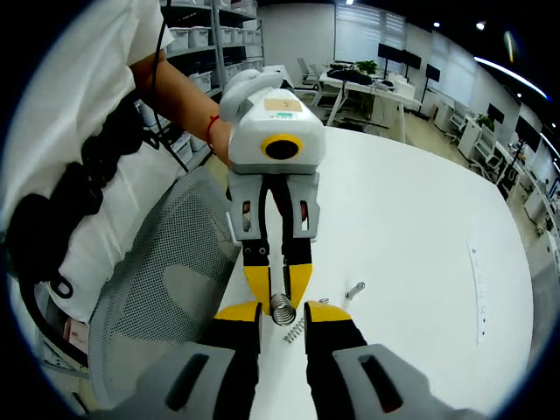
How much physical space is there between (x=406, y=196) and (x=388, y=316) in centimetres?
32.4

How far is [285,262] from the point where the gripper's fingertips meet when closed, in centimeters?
4.4

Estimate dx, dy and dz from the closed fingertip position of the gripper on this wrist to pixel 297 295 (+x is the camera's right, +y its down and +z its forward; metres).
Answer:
(0.007, 0.007, 0.024)

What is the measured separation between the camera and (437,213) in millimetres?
379

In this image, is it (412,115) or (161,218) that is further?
(412,115)

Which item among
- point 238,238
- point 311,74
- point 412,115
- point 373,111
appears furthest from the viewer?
point 412,115

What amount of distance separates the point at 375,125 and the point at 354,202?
8.692 feet

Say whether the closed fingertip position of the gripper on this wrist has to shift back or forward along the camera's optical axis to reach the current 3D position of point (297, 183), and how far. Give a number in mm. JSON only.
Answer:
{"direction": "forward", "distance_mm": 43}

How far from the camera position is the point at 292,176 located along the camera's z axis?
0.169 meters

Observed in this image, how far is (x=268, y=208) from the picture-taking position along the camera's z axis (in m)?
0.404

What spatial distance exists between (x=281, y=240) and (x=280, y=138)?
0.846 feet

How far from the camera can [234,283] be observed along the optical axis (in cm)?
29.8

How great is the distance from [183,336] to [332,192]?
446mm

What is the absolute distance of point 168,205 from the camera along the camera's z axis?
0.251 m

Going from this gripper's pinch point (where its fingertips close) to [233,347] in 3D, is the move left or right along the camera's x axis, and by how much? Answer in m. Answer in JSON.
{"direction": "left", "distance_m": 0.024}

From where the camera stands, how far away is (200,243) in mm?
304

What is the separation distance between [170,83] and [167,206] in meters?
0.199

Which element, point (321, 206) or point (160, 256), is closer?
point (160, 256)

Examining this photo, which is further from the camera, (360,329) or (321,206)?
(321,206)

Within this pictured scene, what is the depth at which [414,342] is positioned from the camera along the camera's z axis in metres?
0.205

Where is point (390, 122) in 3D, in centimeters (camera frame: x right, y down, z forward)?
(160.1, -140.5, 216.3)

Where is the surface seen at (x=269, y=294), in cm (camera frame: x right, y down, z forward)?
(-1.2, 6.5, 14.5)

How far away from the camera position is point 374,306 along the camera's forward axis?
0.858 ft

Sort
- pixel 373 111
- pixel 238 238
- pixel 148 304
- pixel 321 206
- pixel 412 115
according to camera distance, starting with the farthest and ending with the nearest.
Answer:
1. pixel 412 115
2. pixel 373 111
3. pixel 321 206
4. pixel 148 304
5. pixel 238 238

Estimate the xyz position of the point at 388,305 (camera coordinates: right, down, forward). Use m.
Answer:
(0.183, 0.157, 0.259)

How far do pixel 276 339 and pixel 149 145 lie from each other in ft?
1.109

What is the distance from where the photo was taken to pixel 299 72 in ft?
9.815
